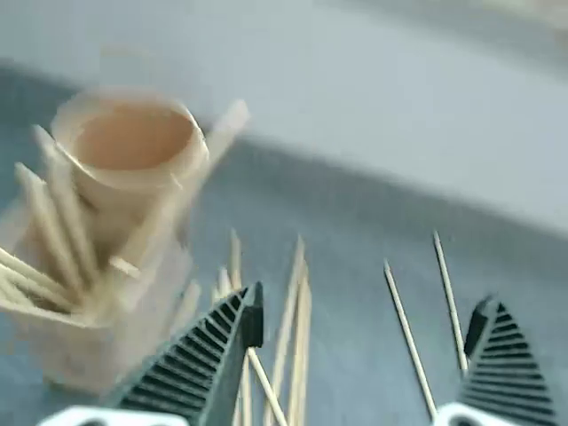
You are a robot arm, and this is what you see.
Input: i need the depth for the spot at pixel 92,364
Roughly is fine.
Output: 250 mm.
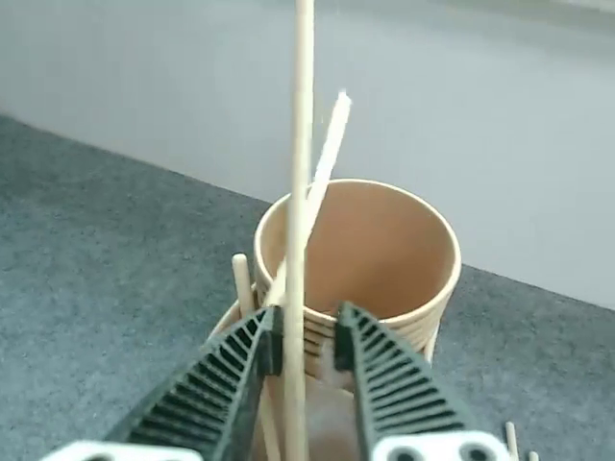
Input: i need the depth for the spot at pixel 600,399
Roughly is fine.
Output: 328 mm.
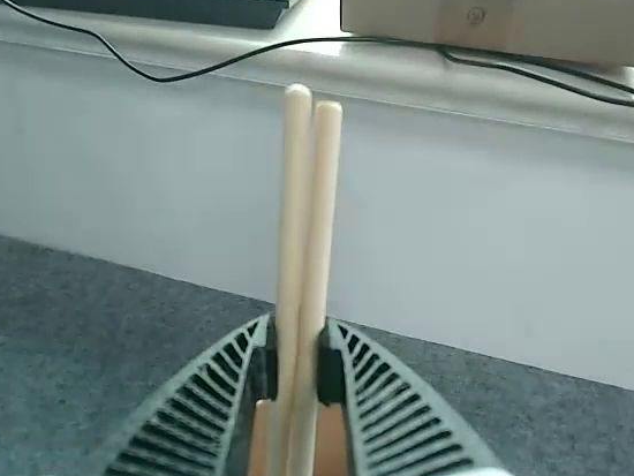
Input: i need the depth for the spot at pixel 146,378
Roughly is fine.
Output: 462 mm.
